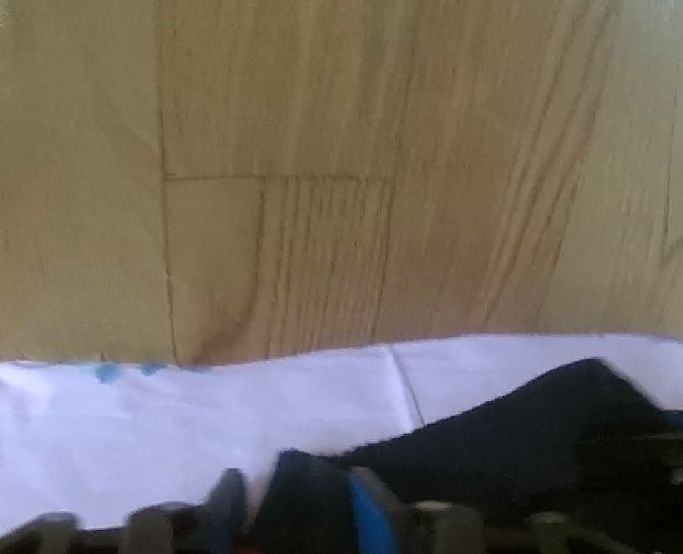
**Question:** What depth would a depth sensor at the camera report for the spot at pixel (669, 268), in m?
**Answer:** 0.257 meters

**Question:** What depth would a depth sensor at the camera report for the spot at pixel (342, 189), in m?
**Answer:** 0.200 meters

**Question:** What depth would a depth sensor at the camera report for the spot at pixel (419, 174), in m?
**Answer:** 0.203 meters

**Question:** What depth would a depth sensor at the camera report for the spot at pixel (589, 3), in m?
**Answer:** 0.176 meters

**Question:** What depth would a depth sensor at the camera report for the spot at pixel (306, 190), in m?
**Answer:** 0.196 meters

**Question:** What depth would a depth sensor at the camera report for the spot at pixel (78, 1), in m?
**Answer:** 0.138 meters

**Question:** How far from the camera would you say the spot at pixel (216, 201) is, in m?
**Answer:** 0.189 meters

